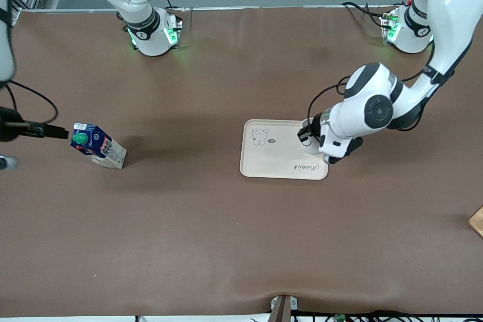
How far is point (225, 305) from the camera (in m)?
0.955
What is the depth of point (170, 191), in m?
1.087
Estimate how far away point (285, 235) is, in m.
1.028
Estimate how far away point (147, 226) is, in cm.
104.6
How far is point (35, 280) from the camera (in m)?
0.993
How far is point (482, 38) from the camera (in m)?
1.288
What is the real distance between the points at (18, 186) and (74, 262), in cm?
35.7
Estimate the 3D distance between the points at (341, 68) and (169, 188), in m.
0.788
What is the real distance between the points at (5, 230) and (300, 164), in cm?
100.9
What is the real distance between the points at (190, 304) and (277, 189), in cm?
44.2
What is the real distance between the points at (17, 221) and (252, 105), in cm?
88.5
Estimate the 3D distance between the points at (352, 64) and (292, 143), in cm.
41.7
